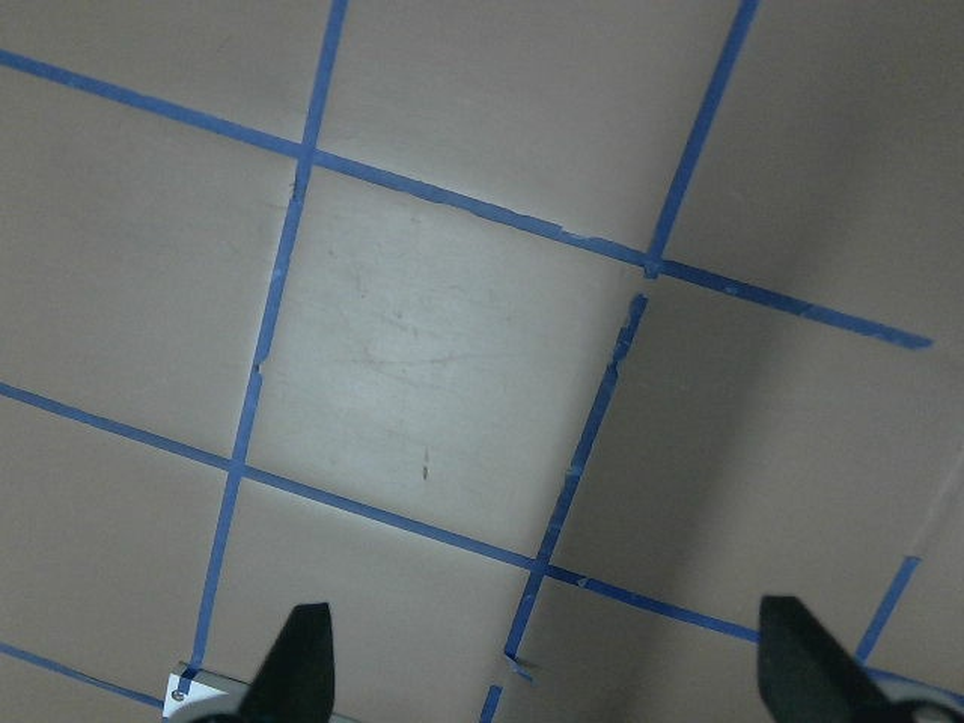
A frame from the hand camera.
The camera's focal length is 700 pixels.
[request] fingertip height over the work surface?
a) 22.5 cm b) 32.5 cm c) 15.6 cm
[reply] b) 32.5 cm
